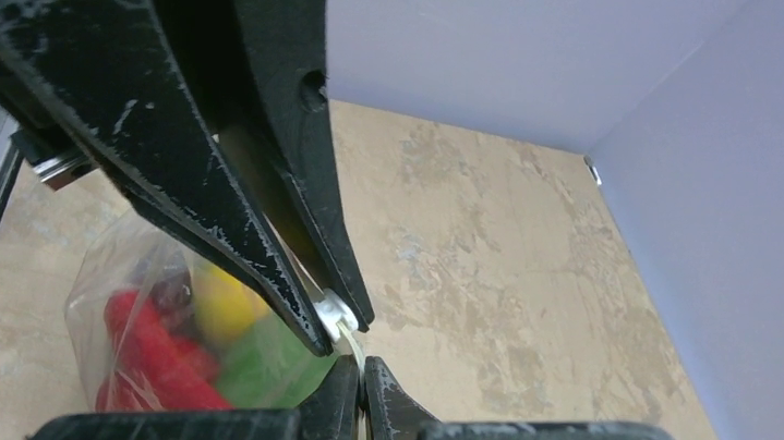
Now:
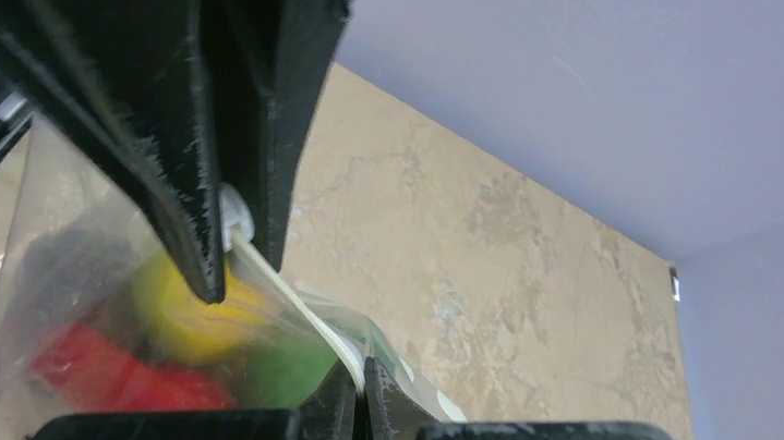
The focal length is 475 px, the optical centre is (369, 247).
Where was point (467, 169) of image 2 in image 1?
[385, 132]
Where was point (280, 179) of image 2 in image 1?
moved
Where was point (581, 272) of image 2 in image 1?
[511, 186]
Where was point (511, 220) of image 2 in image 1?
[437, 162]
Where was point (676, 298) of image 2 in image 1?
[598, 183]
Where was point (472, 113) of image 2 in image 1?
[373, 84]
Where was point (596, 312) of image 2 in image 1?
[534, 213]
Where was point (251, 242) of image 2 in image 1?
moved
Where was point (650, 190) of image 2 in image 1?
[542, 98]
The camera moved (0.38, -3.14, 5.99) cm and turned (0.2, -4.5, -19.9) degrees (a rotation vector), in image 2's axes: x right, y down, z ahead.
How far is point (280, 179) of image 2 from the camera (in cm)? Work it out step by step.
Same point in image 1: it moved, so can't triangulate
Estimated depth ≈ 9.9 cm
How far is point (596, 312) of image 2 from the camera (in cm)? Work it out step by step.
Same point in image 1: (534, 213)
Lens distortion: small
Corrected for the turn = (534, 213) rotated by (-0.2, 4.5, 19.9) degrees = (578, 280)
Parallax in y = 280 - 312 = -32 px
Pixels from centre = 280 - 247 = 33 px
Depth = (focal length * move down - pixels from centre * move ahead) / parallax = (475 * (-3.14) - 33 * 5.99) / (-32) = (-1491.5 - 197.67) / (-32) = -1689.17 / (-32) = 52.8 cm
